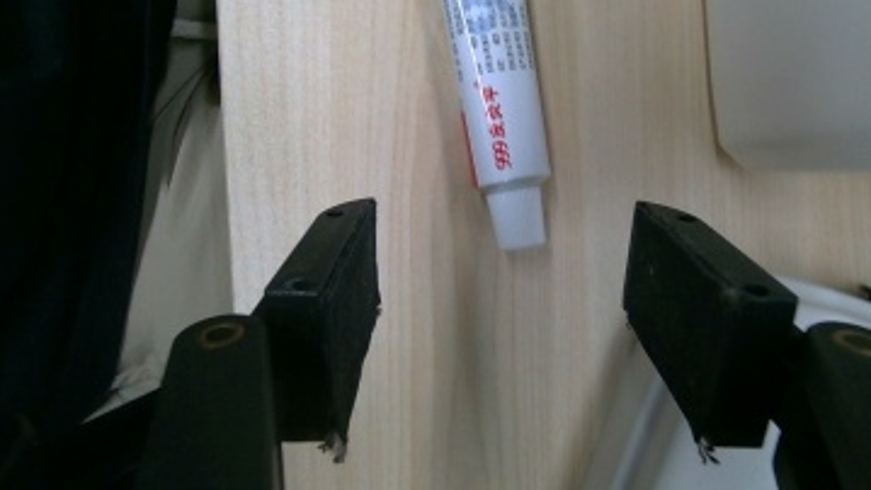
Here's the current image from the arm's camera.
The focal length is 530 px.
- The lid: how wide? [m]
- 0.013 m
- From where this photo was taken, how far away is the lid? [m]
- 0.142 m
